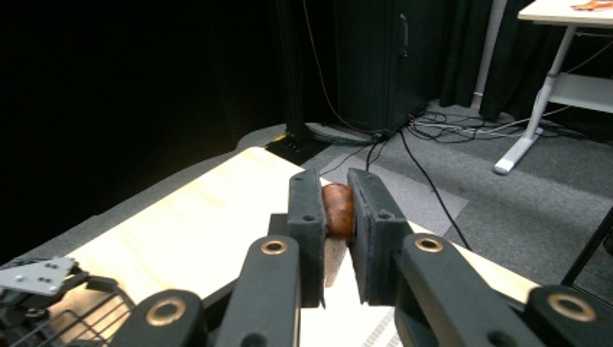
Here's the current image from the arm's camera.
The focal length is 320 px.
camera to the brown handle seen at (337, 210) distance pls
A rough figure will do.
0.09 meters.
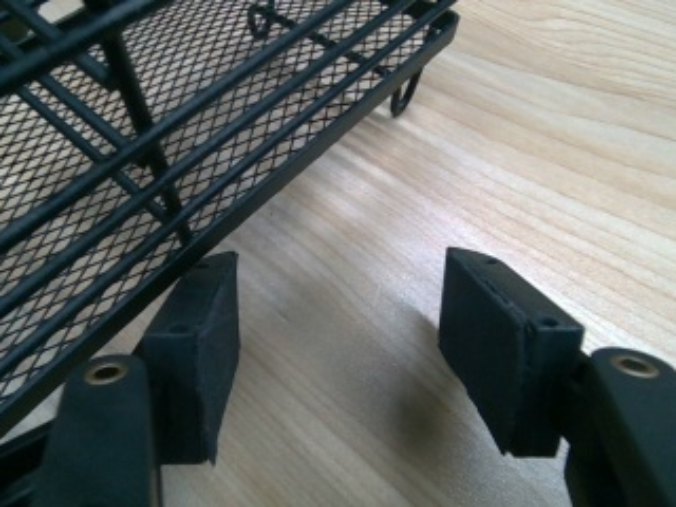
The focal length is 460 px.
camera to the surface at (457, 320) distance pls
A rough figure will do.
0.09 meters.
